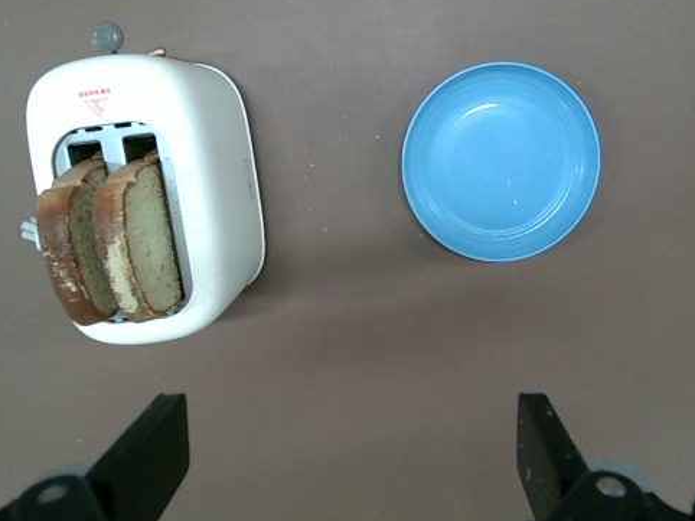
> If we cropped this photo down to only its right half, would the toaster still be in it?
no
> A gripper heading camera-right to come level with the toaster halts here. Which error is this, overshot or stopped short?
overshot
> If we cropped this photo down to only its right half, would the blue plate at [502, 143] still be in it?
yes
